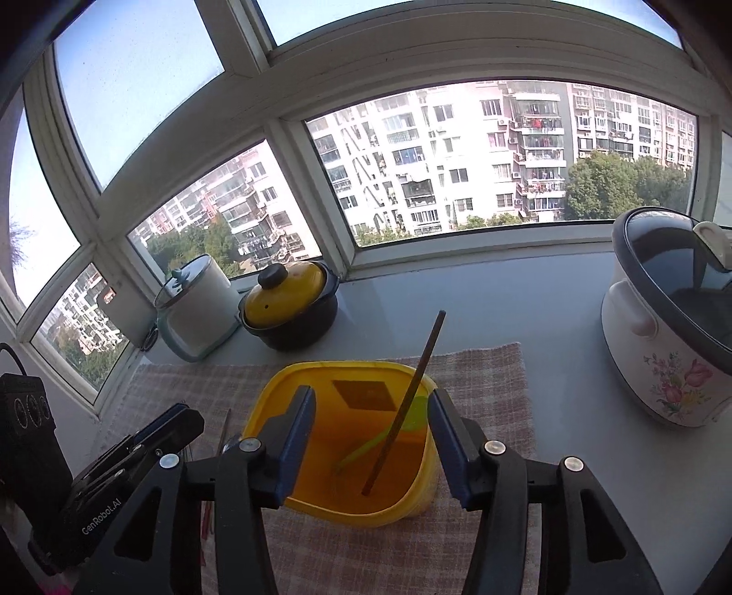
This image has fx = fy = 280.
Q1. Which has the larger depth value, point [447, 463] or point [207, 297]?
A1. point [207, 297]

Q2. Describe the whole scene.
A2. A black gripper reaches toward a yellow tub on a checked cloth, with a second black robotic device at the left. Several lidded pots and containers stand on the white surface around it. Large windows behind look out on apartment buildings and trees.

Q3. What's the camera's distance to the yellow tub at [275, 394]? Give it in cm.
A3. ~22 centimeters

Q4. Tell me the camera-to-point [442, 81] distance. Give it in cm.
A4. ~29 centimeters

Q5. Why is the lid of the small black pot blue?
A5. It isn't blue; the black pot's lid is yellow with a black knob.

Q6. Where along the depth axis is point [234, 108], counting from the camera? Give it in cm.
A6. ~31 centimeters

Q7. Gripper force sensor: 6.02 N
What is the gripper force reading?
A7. 6.02 N

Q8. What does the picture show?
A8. A robot gripper is positioned at a yellow tub holding a brown stick and a green item, on a checked cloth by a window.

